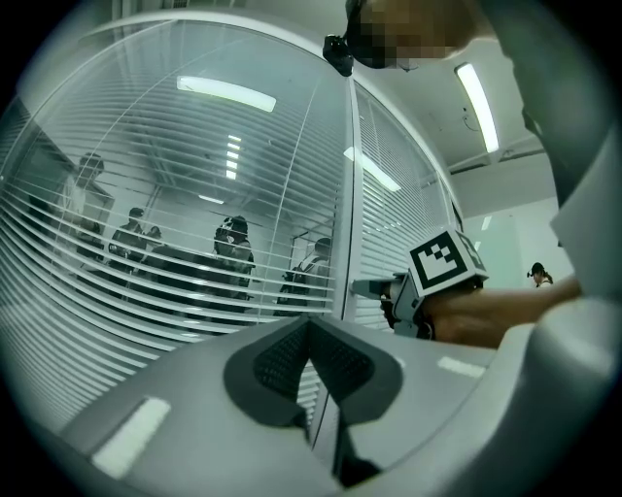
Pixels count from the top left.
* **farther-by the surface at (346, 157) vs the surface at (193, 270):** 209 mm.
* **measured distance the surface at (244, 226) to the surface at (193, 270):** 105 mm.
* **estimated depth of the surface at (208, 134):** 208 mm.
